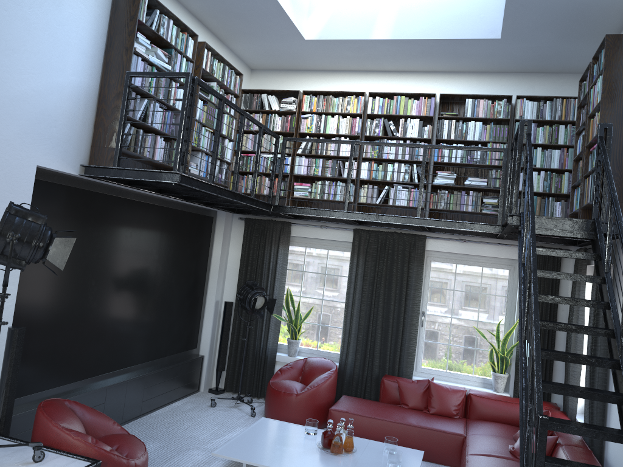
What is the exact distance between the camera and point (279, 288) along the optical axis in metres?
7.20

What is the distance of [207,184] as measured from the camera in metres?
4.89

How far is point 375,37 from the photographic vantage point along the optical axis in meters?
6.23

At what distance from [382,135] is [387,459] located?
383 cm

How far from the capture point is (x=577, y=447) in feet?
15.2

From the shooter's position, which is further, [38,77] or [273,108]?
[273,108]

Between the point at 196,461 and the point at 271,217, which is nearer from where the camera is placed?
the point at 196,461

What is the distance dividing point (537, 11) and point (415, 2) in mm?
1466

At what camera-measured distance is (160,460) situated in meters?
4.84

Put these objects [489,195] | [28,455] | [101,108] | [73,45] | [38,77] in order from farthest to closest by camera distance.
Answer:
[489,195]
[101,108]
[73,45]
[38,77]
[28,455]

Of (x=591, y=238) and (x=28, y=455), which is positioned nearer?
(x=28, y=455)

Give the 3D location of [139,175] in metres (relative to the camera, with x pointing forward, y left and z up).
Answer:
(4.46, 1.43, 0.30)

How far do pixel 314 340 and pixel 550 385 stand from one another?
14.0ft

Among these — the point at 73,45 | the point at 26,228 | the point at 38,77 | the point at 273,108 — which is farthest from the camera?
the point at 273,108

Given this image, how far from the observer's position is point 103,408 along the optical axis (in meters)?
5.27

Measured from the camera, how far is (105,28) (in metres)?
4.76

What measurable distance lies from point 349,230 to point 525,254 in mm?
3263

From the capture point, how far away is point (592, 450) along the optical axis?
4.66 m

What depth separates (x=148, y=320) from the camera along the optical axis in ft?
19.7

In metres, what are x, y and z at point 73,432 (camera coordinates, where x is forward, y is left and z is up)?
(3.63, 1.61, -1.49)

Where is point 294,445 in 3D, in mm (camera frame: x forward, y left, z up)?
(4911, 158, -2129)

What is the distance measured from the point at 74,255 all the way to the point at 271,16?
10.6 ft

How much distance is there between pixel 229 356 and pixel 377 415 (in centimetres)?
240
